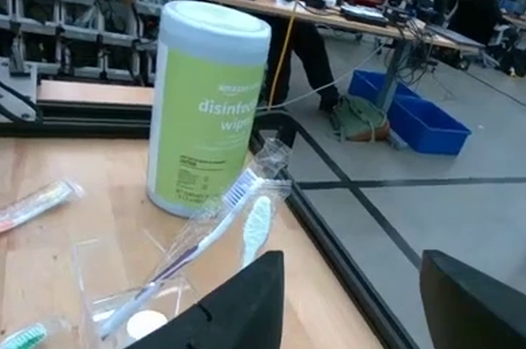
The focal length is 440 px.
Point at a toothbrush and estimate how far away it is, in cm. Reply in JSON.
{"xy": [241, 188], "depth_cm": 29.9}
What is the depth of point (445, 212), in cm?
243.5
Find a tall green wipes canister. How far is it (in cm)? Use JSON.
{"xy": [214, 38], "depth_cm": 38.8}
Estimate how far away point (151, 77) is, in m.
2.075
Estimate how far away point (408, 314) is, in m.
1.685
